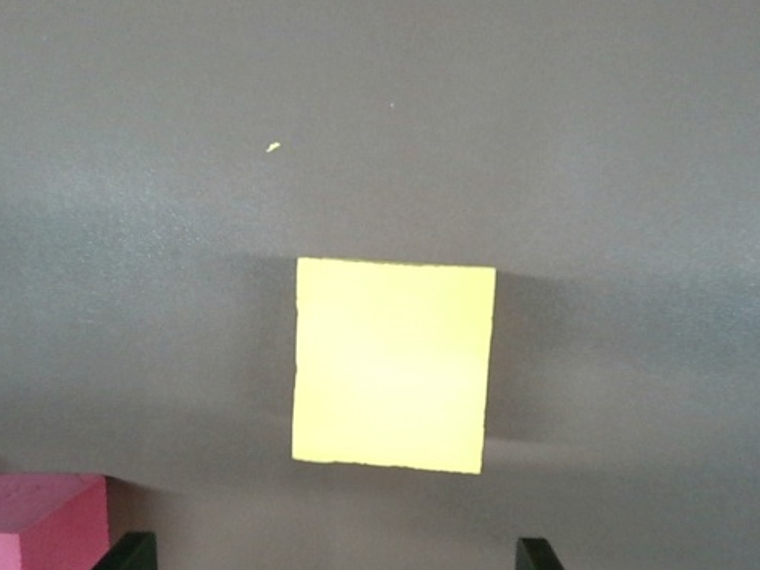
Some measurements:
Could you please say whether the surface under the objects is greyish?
Yes, the surface under the objects is greyish.
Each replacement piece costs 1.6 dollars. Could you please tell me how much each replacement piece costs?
Each replacement piece costs 1.6 dollars.
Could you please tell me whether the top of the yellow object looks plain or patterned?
The top of the yellow object looks plain, with no visible pattern.
check: width of the yellow block at (394, 365) < 7 centimetres? (yes/no)
yes
How far away from the viewer does the yellow block at (394, 365) sit? No need to be exact. Say it as you would aloud.
nineteen centimetres
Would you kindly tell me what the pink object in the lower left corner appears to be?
The pink object appears to be a block, partly cut off by the edge of the photo.
